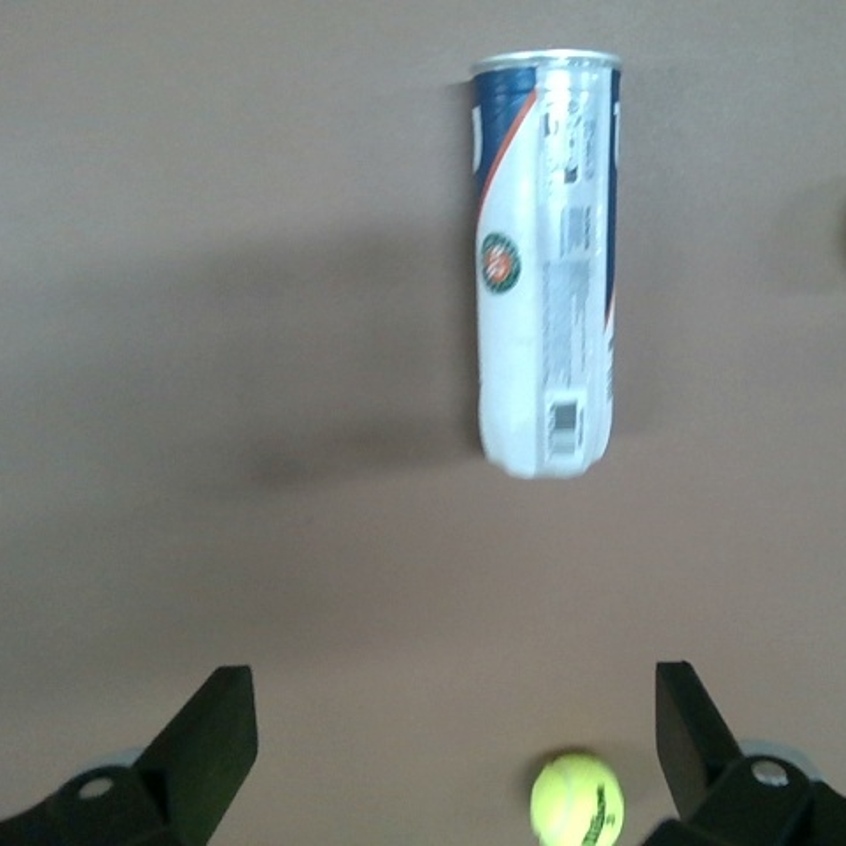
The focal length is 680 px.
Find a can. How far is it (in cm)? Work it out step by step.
Pixel: (545, 104)
Edges: (546, 50), (546, 474)
Size in the image = 474 - 50 = 424 px
Physical size: about 20.7 cm
Depth = focal length * physical size / size in the image = 680 * 20.7 / 424 = 33.2 cm
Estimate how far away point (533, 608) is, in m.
0.48
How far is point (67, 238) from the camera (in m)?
0.38
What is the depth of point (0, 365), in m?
0.40
